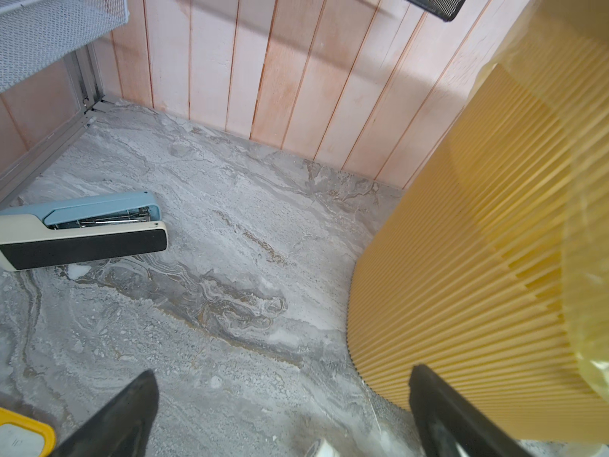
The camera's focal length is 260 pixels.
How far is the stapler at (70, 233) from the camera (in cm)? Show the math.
Actual span: about 6.2 cm
Edge pixels: (66, 200), (74, 263)
Span in the image = sqrt((74 - 66)^2 + (263 - 200)^2) = 64 px
Distance = focal length * actual span / span in the image = 260 * 6.2 / 64 = 25.2 cm
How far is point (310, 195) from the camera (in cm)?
43.7
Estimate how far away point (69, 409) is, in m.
0.20
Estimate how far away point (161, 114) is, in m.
0.45
